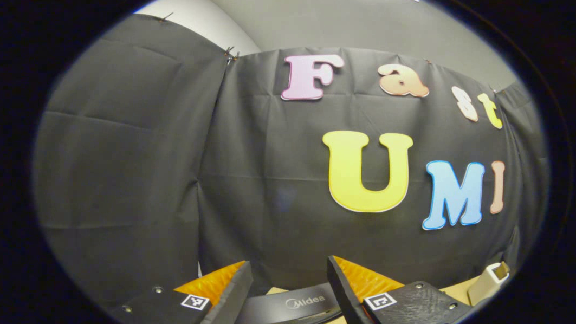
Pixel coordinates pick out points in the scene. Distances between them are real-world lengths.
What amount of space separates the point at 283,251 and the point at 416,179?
2.033 ft

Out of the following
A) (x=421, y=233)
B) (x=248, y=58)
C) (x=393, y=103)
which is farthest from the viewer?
(x=248, y=58)

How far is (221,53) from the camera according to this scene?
923 millimetres

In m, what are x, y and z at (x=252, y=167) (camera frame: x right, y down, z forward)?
(-0.152, 0.024, 0.724)

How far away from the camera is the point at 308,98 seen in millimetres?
756

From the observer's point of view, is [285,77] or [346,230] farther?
[285,77]

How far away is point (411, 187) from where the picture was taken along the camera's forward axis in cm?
52.7

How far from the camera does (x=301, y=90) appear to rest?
780mm

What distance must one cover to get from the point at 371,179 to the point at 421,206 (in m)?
0.250

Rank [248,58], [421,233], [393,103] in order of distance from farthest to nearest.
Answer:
[248,58]
[393,103]
[421,233]

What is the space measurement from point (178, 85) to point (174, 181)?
0.525 m

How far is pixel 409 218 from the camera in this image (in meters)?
0.504

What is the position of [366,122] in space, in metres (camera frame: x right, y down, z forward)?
(0.325, -0.193, 0.652)

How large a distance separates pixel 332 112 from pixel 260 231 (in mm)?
646

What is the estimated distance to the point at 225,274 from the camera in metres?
0.108

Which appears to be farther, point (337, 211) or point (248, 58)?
point (248, 58)

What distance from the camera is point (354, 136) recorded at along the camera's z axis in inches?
24.95

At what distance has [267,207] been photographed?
0.662 meters

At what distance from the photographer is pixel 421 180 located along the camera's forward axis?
52.0 centimetres

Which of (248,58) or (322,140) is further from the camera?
(248,58)

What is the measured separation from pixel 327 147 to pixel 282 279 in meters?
0.683

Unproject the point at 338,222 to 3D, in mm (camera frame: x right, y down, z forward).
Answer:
(185, 250, 575)

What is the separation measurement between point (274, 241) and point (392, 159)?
1.922 feet
